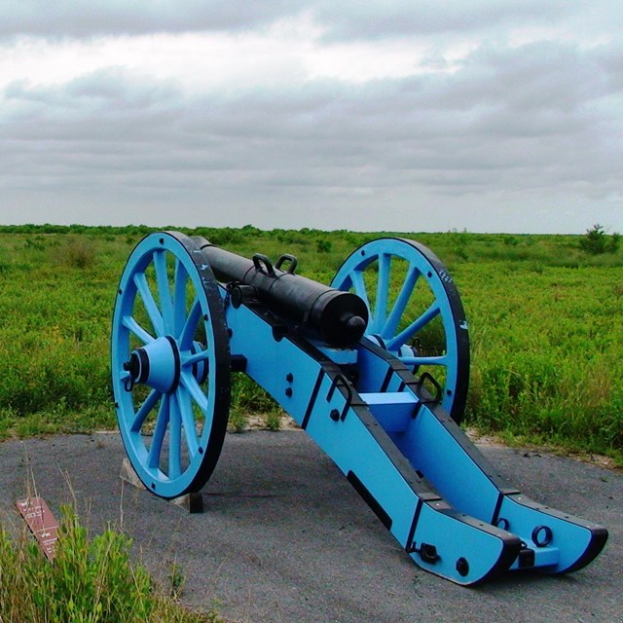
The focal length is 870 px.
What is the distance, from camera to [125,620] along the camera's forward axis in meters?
2.82

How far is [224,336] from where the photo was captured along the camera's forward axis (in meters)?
4.20

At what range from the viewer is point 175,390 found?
4.78 metres

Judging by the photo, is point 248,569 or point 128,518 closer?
point 248,569

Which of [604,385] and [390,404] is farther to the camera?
[604,385]

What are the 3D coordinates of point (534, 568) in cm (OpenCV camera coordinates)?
(96, 110, 372)

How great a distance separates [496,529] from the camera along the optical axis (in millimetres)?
3529

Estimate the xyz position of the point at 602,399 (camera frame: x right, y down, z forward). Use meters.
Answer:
(2.09, 0.63, 6.25)

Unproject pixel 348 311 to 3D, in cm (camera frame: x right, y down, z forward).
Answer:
(19, 0, 460)

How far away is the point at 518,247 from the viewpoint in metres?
31.5

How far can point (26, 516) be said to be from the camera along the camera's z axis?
3607mm

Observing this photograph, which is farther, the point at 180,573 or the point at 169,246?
the point at 169,246

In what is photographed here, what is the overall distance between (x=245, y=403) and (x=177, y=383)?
2297 mm

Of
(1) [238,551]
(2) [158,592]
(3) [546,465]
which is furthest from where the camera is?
(3) [546,465]

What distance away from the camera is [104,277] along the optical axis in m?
17.6

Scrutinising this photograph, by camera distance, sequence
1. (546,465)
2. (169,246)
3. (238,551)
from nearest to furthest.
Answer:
1. (238,551)
2. (169,246)
3. (546,465)

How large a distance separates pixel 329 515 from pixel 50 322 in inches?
286

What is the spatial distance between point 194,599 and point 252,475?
6.00ft

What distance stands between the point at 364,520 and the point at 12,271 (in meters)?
15.7

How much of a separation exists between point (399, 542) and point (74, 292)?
1171 centimetres

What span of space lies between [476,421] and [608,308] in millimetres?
7582

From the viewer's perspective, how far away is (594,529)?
3.58 metres

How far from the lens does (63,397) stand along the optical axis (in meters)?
6.62
